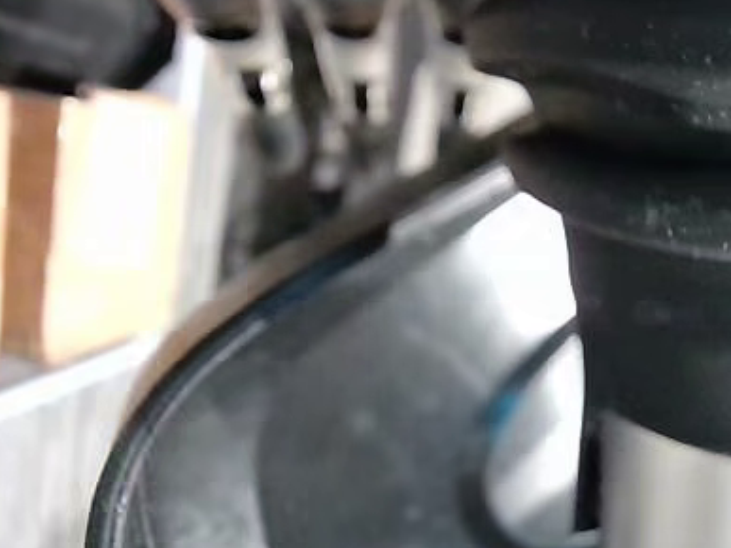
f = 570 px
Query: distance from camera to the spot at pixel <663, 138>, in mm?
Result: 62 mm
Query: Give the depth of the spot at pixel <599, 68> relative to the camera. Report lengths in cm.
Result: 6.1 cm
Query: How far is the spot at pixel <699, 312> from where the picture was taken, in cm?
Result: 6.1 cm
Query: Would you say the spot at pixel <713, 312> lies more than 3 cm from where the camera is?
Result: Yes
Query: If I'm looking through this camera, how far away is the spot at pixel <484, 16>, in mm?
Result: 70 mm
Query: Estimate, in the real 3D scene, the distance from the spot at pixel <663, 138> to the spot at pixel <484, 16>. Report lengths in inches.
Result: 1.0 in
